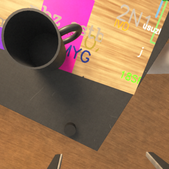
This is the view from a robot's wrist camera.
1. How much more must the gripper move forward for its fingers to be level with the cap (centimeters)? Tell me briefly.
Approximately 11.6 cm.
2. Question for the scene: gripper goes 6 cm ahead in its facing direction — is the mug still beyond it? Answer yes or no.
Yes
3. In camera terms, does the TCP go up or down to point at the mug? Tell me briefly.
In the picture, up.
4. For the cap, what's the left/right correction for the gripper (centimeters)? Tell me briefly.
5.0 cm to the left to line up with the cap.
